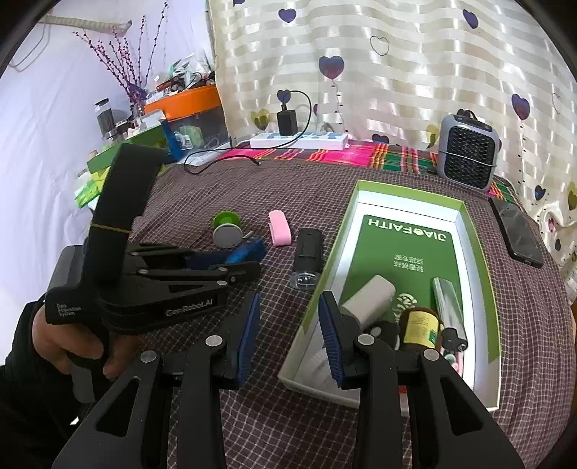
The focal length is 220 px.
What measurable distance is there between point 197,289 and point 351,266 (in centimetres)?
14.1

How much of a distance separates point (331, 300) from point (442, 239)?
0.644 ft

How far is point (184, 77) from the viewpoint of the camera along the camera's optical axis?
49.9 centimetres

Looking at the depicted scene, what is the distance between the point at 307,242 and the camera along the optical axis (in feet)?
0.707

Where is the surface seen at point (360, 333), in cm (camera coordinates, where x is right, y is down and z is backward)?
(3.1, 3.9, -8.5)

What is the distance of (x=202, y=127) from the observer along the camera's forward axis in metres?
0.574

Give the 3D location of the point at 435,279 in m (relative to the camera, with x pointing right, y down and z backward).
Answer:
(0.134, 0.034, -0.167)

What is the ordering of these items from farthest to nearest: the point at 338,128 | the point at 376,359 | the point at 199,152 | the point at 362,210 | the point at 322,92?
the point at 199,152 → the point at 338,128 → the point at 322,92 → the point at 362,210 → the point at 376,359

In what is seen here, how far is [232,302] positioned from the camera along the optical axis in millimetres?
196

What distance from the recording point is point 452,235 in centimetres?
21.7

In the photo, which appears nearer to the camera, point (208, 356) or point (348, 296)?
point (208, 356)

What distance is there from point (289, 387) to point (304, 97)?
2.085 feet

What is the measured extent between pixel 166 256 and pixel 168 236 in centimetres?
13.3

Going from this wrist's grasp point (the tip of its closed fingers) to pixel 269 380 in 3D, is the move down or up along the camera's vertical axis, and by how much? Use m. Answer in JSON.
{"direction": "down", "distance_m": 0.064}

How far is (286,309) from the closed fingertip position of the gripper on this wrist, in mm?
60

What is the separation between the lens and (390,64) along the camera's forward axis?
34.1 cm

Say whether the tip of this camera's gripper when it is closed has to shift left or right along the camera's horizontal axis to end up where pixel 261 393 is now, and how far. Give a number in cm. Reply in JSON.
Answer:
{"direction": "left", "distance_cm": 1.9}

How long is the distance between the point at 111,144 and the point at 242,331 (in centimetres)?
105.8

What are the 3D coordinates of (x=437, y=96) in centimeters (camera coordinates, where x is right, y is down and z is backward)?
(34.5, -33.3, -33.6)

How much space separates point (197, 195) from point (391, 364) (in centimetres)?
37.9

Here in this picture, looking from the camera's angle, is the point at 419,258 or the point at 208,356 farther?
the point at 419,258

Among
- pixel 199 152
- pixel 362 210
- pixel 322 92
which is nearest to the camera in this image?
pixel 362 210

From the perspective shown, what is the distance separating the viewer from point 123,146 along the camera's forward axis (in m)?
0.079

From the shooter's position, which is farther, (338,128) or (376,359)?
(338,128)

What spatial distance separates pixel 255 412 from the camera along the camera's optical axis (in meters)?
0.118

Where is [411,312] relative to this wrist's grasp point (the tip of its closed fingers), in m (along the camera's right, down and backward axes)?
(0.085, 0.013, -0.002)

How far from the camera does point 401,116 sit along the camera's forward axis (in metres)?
0.426
